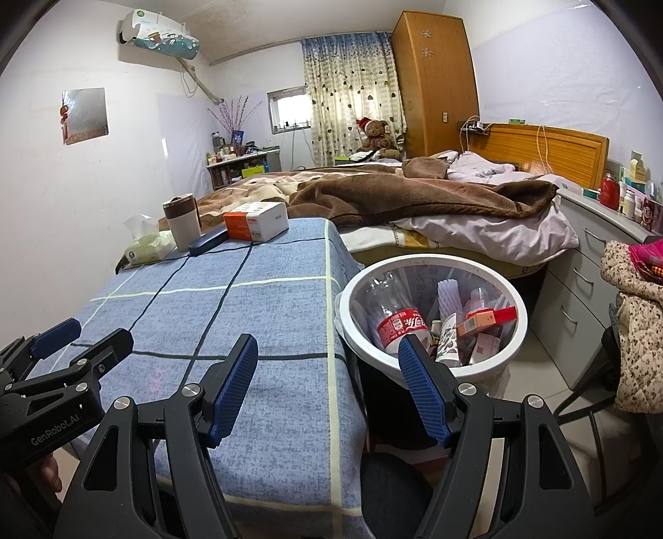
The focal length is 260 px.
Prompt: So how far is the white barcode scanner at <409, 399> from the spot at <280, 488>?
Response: I can't answer that: there isn't a white barcode scanner in the photo.

Prompt: Does the gap between the lens and the spot at <431, 155> exceed 80 cm?
Response: Yes

Prompt: If you measured from the camera, would the spot at <154, 375> or the spot at <256, 191> be closer?
Response: The spot at <154, 375>

Prompt: So how far is the spot at <282, 103> from the white bin at <476, 372>?
Response: Approx. 307.0 cm

